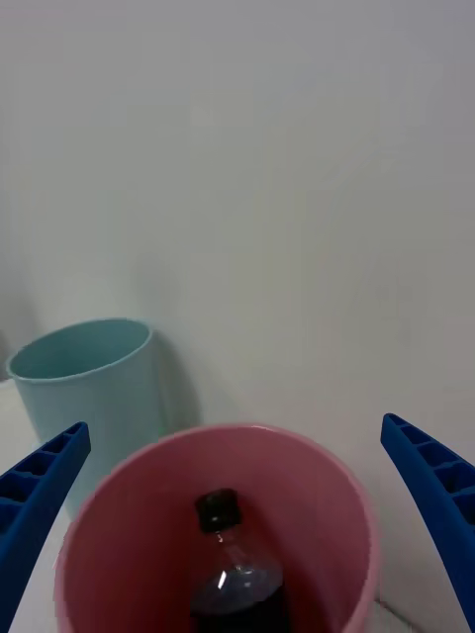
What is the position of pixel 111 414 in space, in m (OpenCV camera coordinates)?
(-0.130, 0.101, 0.413)

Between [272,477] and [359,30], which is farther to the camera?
[272,477]

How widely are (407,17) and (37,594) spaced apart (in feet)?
1.91

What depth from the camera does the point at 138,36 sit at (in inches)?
13.95

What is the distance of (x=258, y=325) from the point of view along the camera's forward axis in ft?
1.20

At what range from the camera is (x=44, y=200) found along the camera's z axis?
2.078 ft

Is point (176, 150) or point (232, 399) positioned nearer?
point (176, 150)

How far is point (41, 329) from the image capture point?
2.909 ft

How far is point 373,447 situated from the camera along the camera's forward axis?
0.32 meters

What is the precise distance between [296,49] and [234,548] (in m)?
0.35

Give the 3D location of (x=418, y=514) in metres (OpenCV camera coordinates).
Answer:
(0.147, 0.156, 0.306)

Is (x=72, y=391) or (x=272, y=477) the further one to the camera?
(x=72, y=391)

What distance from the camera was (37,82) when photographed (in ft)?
1.70

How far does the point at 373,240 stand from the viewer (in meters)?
0.26

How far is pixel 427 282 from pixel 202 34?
25.6 centimetres

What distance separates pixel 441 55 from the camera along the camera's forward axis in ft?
0.65

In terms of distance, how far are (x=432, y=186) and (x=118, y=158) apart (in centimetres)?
34.8

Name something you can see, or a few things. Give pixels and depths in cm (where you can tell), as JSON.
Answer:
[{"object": "PET bottle", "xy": [229, 570]}, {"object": "pink bin", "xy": [328, 495], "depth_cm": 24.1}]
